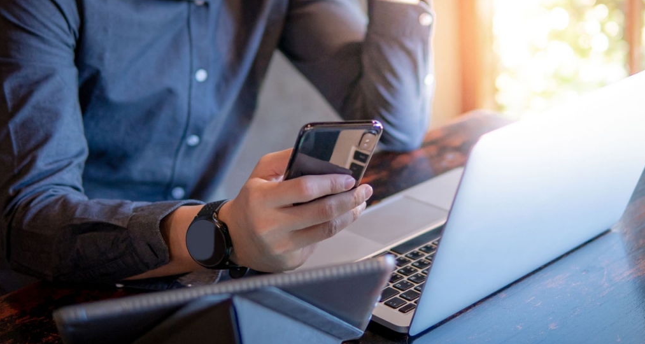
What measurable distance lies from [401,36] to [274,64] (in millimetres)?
1206

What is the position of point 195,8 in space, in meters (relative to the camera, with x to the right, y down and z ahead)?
(-0.24, -0.31, 1.17)

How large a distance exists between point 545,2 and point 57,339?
105 inches

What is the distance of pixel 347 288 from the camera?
0.49 metres

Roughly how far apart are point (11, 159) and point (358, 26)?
0.81m

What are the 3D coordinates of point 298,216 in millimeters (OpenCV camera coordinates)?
(-25, 47, 647)

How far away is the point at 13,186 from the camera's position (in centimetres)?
88

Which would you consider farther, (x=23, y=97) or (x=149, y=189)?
(x=149, y=189)

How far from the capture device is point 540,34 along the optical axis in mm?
2868

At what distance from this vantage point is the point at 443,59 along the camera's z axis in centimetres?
307

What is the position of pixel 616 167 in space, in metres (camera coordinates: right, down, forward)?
(0.37, -0.01, 0.76)

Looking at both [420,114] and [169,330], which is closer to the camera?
[169,330]

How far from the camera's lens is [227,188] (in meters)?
2.41

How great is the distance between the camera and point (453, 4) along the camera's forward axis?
119 inches

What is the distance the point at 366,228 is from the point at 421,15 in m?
0.53

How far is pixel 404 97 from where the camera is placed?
1304 millimetres

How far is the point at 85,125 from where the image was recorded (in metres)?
1.10

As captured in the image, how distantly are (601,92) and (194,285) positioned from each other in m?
0.54

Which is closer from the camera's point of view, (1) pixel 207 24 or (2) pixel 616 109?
(2) pixel 616 109

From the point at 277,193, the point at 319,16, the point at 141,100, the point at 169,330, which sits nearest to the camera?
the point at 169,330

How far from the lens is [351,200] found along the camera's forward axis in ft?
2.17

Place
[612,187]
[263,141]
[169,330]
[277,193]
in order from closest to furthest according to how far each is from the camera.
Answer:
[169,330] → [277,193] → [612,187] → [263,141]

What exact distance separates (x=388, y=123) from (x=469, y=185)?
2.37 feet
